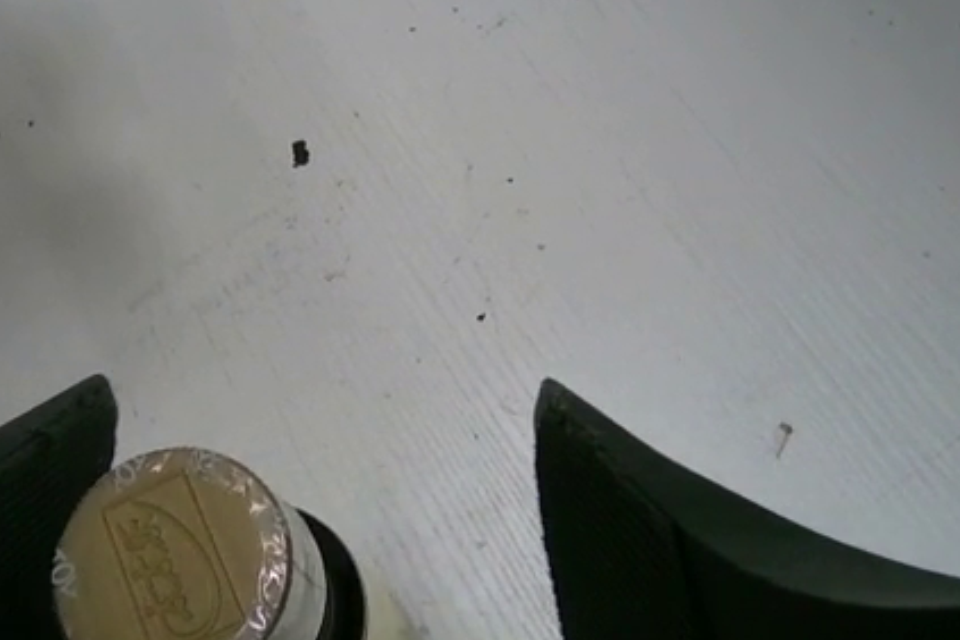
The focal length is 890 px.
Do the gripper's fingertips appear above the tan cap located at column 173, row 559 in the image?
Yes.
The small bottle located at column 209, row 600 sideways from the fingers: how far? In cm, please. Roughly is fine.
1 centimeter left, more or less.
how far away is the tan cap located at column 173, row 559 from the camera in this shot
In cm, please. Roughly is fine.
Looks like 10 centimeters.
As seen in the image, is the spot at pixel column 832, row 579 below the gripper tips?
Yes.
